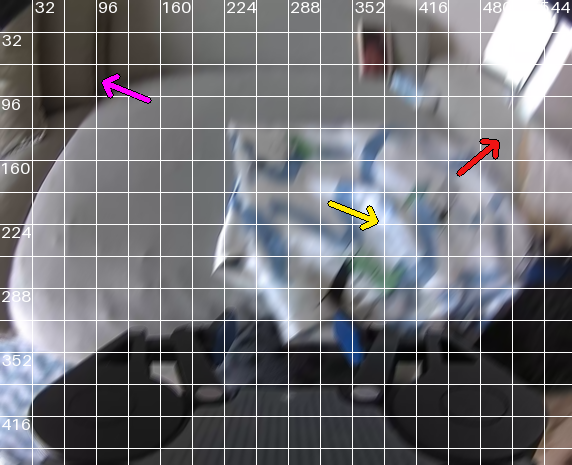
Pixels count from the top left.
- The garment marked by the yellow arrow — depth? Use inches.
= 10.7
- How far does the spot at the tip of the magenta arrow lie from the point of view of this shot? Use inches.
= 18.9
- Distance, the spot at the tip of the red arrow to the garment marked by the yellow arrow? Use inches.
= 18.6
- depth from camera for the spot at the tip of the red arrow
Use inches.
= 17.4
